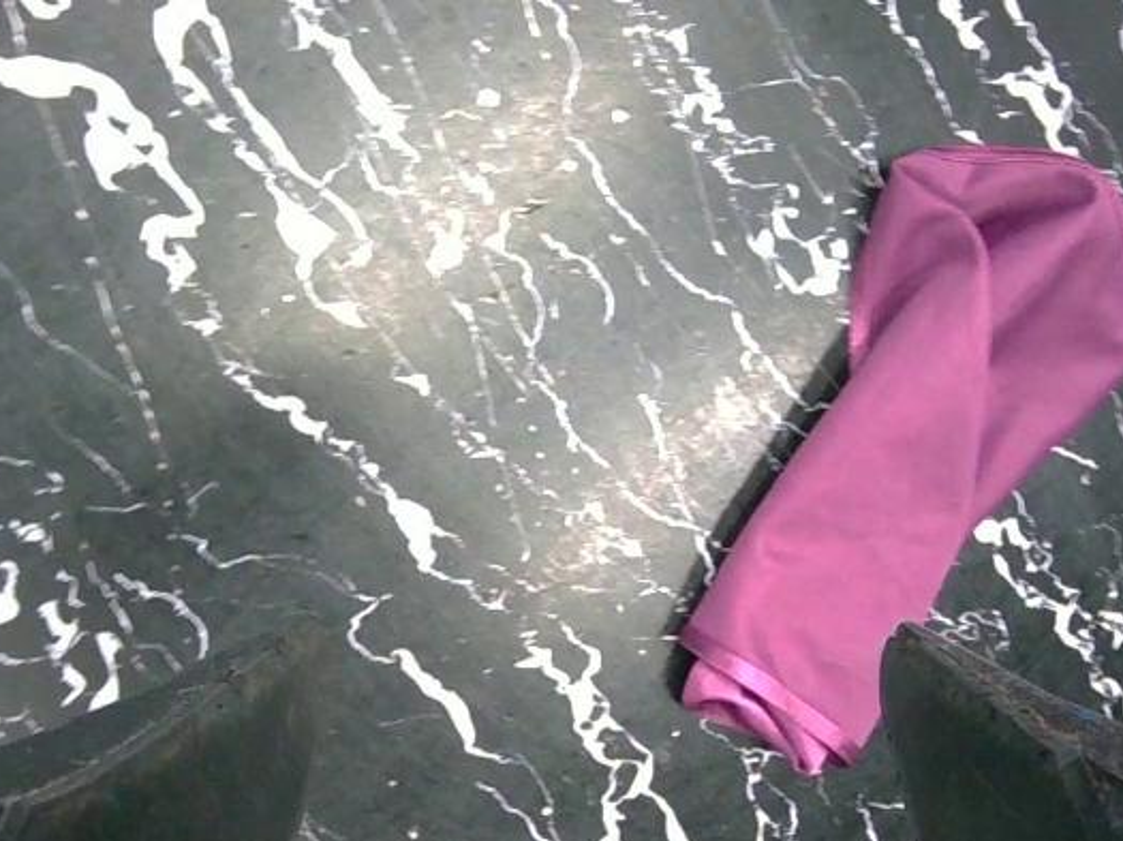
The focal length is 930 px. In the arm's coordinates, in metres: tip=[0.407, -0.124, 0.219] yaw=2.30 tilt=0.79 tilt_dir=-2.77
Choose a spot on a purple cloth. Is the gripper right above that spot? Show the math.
Purple cloth: at (1008, 319)
Where the gripper would land: (425, 490)
Offset right in the picture: about 0.226 m
Offset up in the picture: about 0.065 m
Picture right, in the arm's axes = (cos(yaw), sin(yaw)) = (cos(2.30), sin(2.30)) = (-0.666, 0.746)
Picture up, in the arm's axes = (-sin(yaw), cos(yaw)) = (-0.746, -0.666)
Move = offset right * picture right + offset up * picture up = 0.226 * (-0.666, 0.746) + 0.065 * (-0.746, -0.666) = (-0.199, 0.125) m
Target = tip + move = (0.407, -0.124) + (-0.199, 0.125) = (0.208, 0.001) m
Length of the move = sqrt((-0.199)^2 + 0.125^2) = 0.235 m
Lined up (within 0.02 m)? 0.235 >= 0.02, so no
